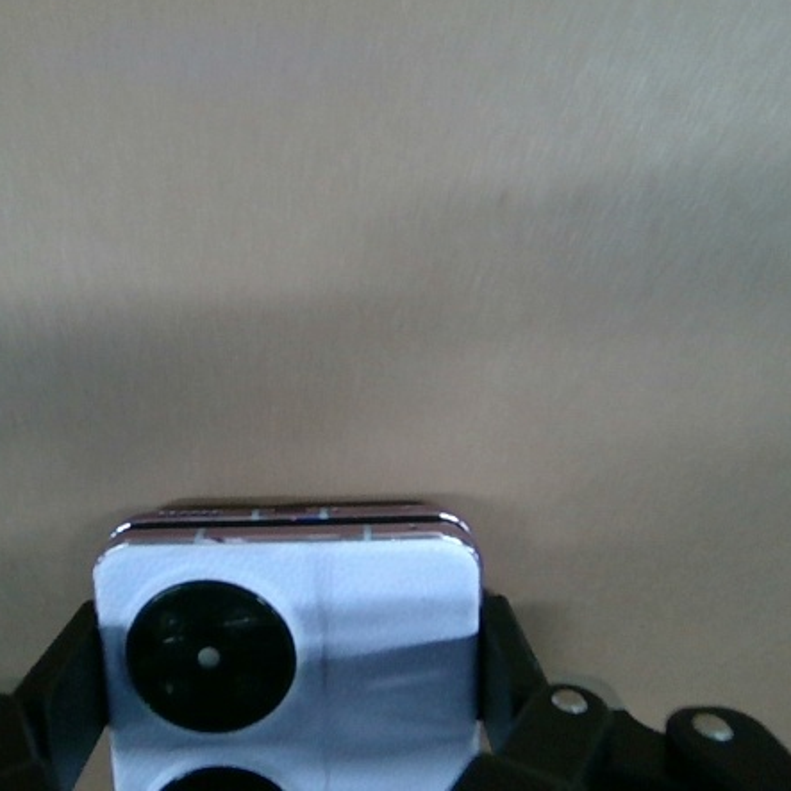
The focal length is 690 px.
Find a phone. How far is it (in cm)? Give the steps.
Position in the image: (291, 649)
Edge pixels: (104, 645), (477, 645)
Apparent size = 477 - 104 = 373 px
Actual size ≈ 7.1 cm
Depth = focal length × actual size / apparent size = 690 × 7.1 / 373 = 13.1 cm
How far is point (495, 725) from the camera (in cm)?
12.7
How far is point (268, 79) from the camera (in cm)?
12.7
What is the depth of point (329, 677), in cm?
13.1
